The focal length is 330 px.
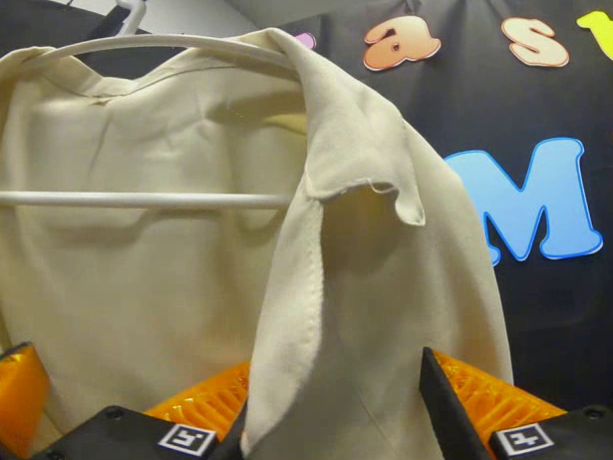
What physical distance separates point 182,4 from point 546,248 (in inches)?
98.64

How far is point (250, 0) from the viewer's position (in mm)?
1831

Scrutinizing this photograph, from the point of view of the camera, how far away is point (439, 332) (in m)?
0.127

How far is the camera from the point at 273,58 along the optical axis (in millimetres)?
135

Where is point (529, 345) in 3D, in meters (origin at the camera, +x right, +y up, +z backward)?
(0.475, -0.298, -0.531)

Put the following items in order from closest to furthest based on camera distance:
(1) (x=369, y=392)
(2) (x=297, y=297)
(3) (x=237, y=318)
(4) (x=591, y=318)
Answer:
1. (2) (x=297, y=297)
2. (1) (x=369, y=392)
3. (3) (x=237, y=318)
4. (4) (x=591, y=318)

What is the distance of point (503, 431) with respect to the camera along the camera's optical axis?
0.183 ft

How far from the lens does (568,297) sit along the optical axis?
19.72 inches

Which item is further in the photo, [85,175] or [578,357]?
[578,357]

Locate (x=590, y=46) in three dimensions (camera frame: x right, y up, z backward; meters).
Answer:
(0.757, 0.584, -0.466)

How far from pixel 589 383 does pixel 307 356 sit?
82.3 cm

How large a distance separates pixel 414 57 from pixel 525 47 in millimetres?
323

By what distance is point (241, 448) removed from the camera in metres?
0.073

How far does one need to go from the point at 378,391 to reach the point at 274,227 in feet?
0.311

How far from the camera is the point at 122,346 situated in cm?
12.3

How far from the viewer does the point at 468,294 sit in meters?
0.129

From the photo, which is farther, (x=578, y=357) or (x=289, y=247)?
(x=578, y=357)

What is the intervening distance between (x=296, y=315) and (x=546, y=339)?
717mm

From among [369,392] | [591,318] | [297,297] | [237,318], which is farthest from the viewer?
[591,318]

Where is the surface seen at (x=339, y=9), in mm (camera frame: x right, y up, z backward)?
(78, 862, -855)

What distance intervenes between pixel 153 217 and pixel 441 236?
0.130 m

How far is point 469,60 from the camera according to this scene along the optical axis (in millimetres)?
642
